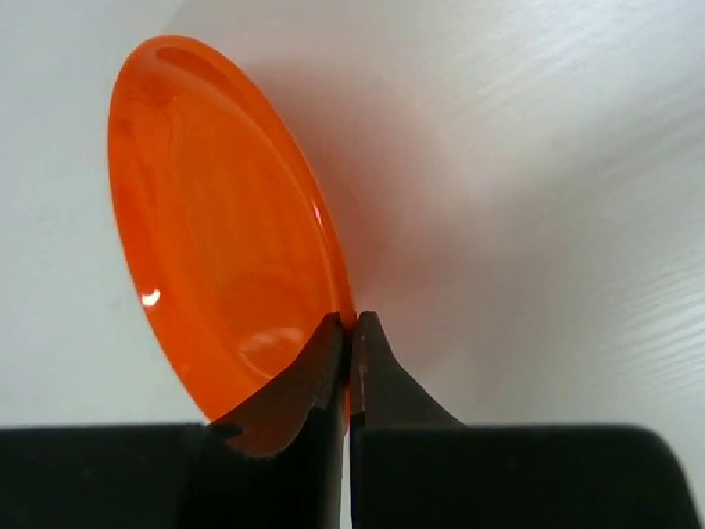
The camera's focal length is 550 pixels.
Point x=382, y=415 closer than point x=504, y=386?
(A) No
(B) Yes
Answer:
(B) Yes
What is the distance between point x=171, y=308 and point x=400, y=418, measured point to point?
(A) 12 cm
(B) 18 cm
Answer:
(B) 18 cm
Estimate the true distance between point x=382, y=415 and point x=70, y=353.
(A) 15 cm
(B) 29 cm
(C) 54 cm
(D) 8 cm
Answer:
(B) 29 cm
